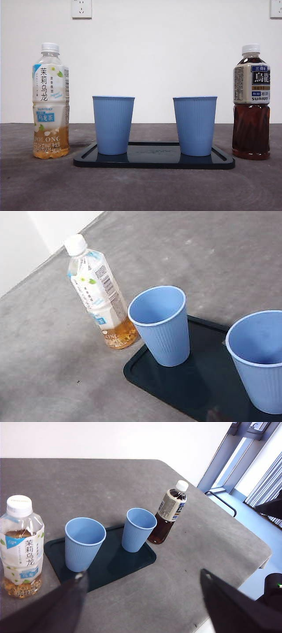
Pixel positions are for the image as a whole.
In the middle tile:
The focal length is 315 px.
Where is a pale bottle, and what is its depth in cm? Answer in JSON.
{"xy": [99, 294], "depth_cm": 49.5}
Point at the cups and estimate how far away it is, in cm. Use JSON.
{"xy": [161, 325], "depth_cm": 42.0}
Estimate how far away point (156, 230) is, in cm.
81.2
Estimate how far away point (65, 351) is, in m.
0.627
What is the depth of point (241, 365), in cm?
33.6
